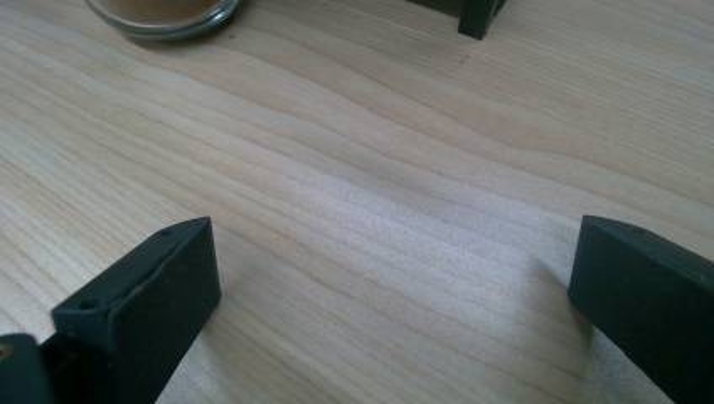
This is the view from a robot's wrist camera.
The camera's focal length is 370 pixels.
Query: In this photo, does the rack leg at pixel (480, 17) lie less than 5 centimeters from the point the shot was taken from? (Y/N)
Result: N
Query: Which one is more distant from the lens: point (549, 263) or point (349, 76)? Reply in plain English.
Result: My answer is point (349, 76).
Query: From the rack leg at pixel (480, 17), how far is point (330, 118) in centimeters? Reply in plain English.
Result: Approximately 5.5 centimeters.
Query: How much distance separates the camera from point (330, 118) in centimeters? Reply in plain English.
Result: I'd say 10.5 centimeters.
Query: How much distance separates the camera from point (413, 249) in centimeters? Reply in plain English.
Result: Its depth is about 8.7 centimeters.
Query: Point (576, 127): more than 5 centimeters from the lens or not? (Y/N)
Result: Y
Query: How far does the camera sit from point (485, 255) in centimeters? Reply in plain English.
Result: Maybe 8.6 centimeters.
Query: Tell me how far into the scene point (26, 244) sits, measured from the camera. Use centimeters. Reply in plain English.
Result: Approximately 8.9 centimeters.
